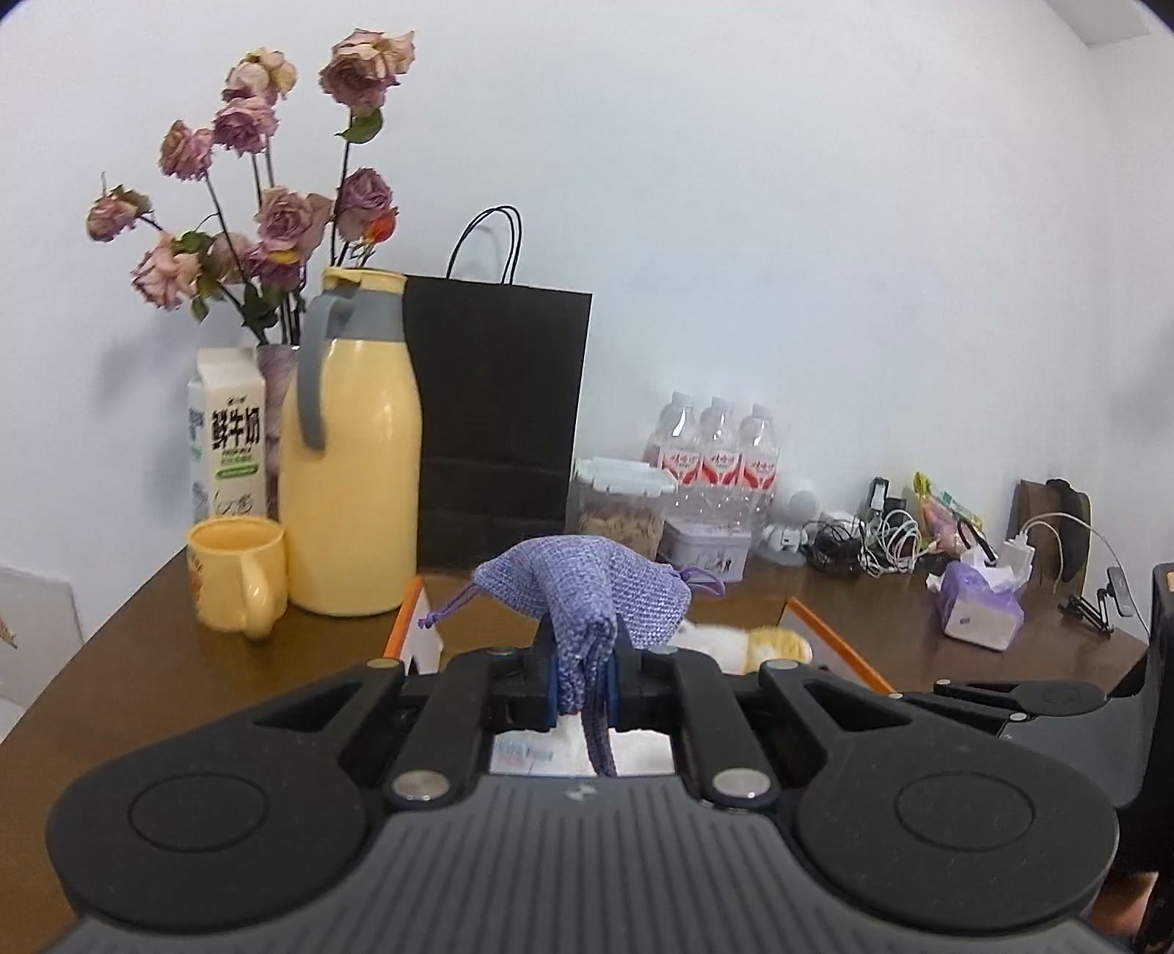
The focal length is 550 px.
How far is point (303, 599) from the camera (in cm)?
46.3
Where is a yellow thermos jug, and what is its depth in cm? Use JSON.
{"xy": [348, 481], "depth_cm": 44.7}
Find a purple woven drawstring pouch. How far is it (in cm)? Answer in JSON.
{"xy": [580, 581], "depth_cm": 12.7}
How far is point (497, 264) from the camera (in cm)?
66.5
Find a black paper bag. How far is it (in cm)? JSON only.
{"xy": [495, 352], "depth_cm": 59.4}
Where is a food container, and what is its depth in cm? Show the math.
Position in the image: (621, 501)
Edge pixels: (571, 487), (664, 516)
Apparent size = sqrt((664 - 571)^2 + (516 - 487)^2) = 97 px
Actual size ≈ 11.7 cm
Distance from the camera = focal length * actual size / apparent size = 550 * 11.7 / 97 = 66.3 cm
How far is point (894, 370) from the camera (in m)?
0.831
